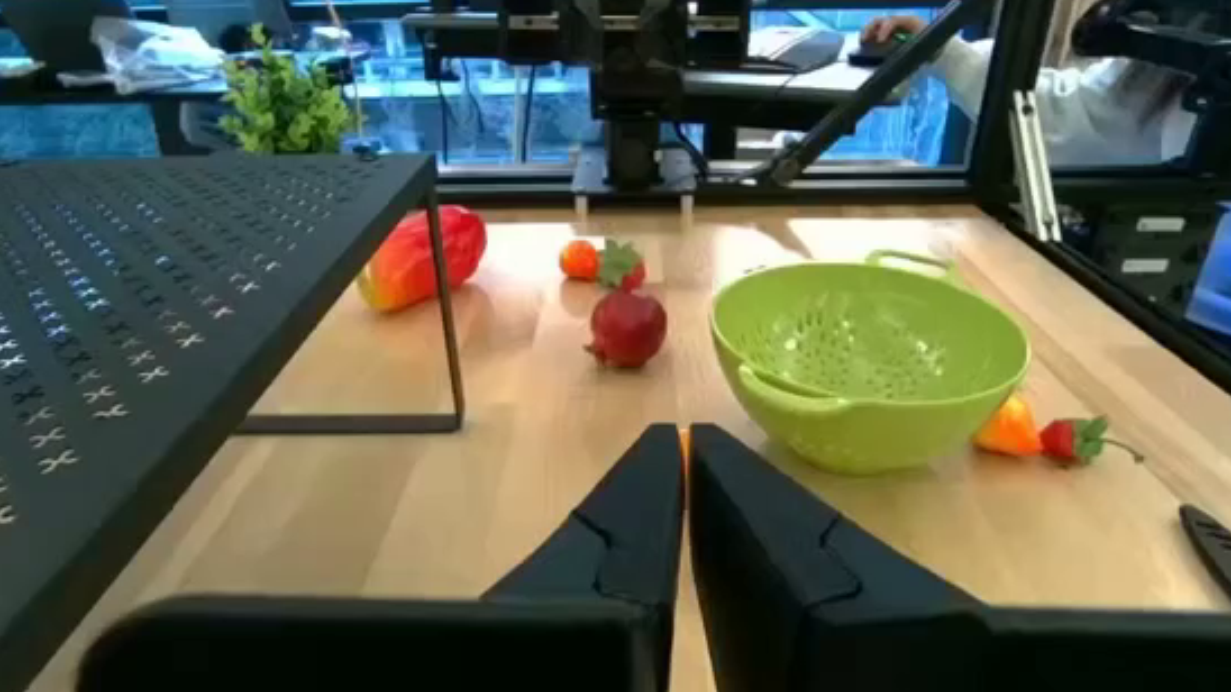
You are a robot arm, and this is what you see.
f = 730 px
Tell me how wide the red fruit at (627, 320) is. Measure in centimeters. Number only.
4.6

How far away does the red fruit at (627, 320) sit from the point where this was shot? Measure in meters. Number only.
0.449

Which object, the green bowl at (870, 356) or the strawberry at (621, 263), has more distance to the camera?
strawberry

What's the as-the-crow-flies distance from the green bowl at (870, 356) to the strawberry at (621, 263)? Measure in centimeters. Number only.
22.4

